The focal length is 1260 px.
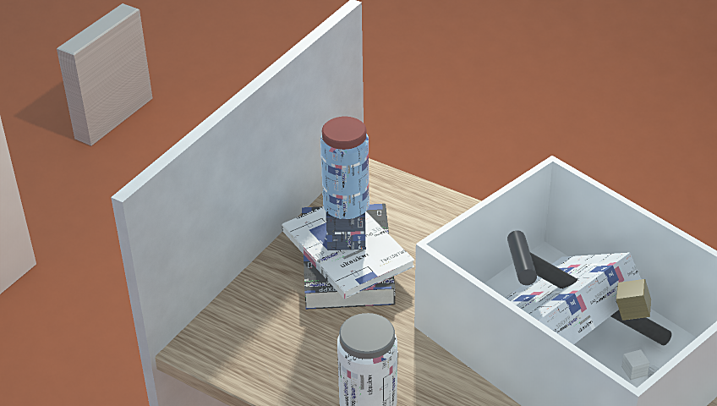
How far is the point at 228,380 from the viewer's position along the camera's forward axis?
1859 millimetres

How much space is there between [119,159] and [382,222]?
170.1cm

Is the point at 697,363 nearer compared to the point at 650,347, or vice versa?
the point at 697,363

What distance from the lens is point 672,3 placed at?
4.20 metres

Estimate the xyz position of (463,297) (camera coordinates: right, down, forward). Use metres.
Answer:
(0.150, 0.134, 1.796)

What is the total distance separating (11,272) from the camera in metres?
3.19

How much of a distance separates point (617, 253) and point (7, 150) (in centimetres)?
169.2

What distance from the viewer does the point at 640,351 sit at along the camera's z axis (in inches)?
72.75

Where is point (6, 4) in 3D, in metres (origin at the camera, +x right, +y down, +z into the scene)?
(-1.188, -0.669, 4.264)

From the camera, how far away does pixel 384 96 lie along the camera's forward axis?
382.2 centimetres

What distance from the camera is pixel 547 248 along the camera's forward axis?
6.770 ft

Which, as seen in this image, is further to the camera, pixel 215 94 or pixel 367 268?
pixel 215 94

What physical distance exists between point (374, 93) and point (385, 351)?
219.0 centimetres

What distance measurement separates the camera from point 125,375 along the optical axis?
2.97 m

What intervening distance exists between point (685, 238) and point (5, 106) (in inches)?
99.63

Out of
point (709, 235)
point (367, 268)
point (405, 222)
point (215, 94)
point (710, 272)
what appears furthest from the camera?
point (215, 94)

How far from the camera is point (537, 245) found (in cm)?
206.7

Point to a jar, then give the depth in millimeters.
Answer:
[345,167], 1874 millimeters
